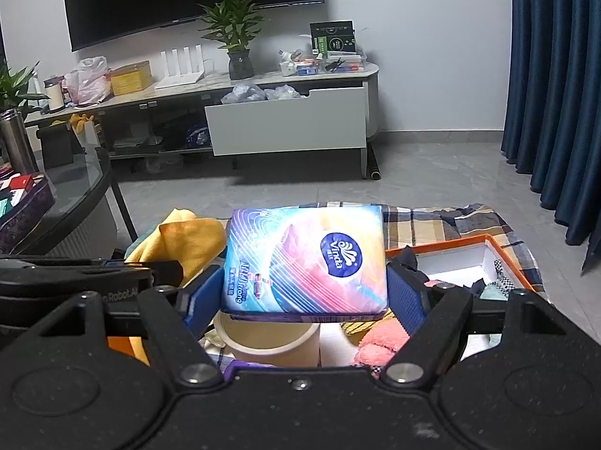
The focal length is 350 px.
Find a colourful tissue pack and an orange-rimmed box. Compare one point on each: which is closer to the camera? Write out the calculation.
Colourful tissue pack: pixel (304, 262), depth ≈ 13.6 cm
Orange-rimmed box: pixel (461, 255), depth ≈ 40.5 cm
Compare the depths: 13.6 < 40.5
Closer: colourful tissue pack
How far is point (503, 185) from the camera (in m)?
1.333
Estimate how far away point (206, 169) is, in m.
1.700
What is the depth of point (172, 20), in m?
1.494
